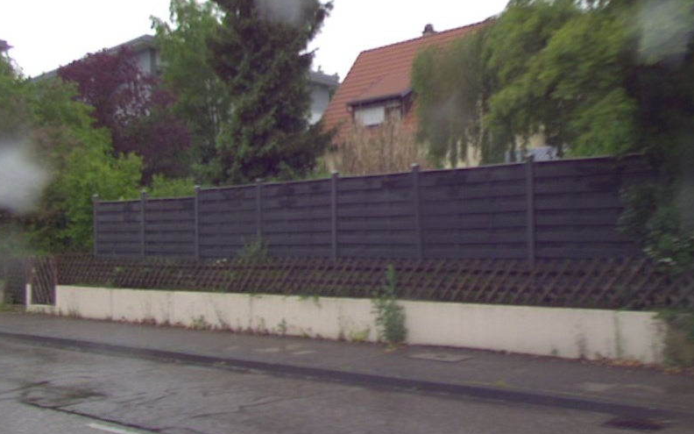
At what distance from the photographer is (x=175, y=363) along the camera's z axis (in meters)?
12.3

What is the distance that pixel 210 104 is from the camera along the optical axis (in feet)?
129

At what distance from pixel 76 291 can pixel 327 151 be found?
6007 mm

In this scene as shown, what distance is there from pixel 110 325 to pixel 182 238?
218 centimetres

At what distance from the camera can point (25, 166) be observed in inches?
892

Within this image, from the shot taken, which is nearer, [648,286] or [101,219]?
[648,286]

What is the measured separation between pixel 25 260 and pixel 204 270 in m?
7.05

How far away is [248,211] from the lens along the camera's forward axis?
15834 mm

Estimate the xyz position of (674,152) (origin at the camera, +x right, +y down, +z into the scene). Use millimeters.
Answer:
(3643, -684, 9654)

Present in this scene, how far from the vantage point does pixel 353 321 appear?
12758 mm

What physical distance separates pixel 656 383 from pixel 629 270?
1326 millimetres

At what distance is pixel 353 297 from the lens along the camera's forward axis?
43.6 feet

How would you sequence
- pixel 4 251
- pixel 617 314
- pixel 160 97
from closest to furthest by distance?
pixel 617 314
pixel 4 251
pixel 160 97

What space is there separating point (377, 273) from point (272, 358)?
203 cm

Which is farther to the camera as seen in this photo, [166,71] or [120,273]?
[166,71]

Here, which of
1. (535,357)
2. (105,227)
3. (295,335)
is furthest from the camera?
(105,227)

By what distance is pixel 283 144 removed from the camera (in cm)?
1839

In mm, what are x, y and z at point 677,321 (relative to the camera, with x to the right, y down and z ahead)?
(3601, 1100, 9380)

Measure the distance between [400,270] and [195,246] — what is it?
584cm

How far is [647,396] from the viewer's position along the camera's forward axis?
372 inches

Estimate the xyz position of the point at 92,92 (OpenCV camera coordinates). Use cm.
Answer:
(-995, -471, 3469)

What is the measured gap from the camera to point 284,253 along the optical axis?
15.2 metres

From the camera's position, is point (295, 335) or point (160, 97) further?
point (160, 97)
